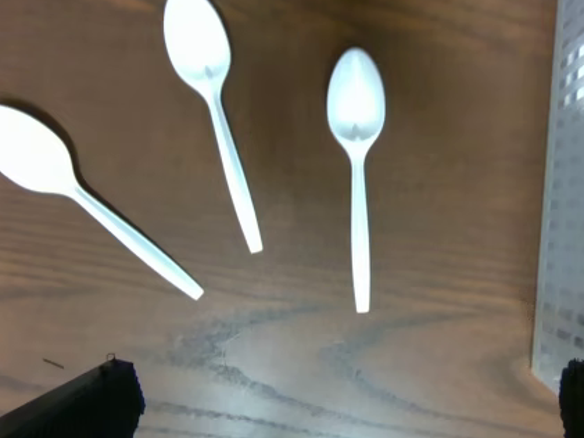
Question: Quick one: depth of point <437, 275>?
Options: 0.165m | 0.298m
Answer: 0.298m

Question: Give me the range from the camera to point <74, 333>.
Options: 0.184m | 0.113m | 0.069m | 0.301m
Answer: 0.301m

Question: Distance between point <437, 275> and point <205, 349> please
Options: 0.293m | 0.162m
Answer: 0.162m

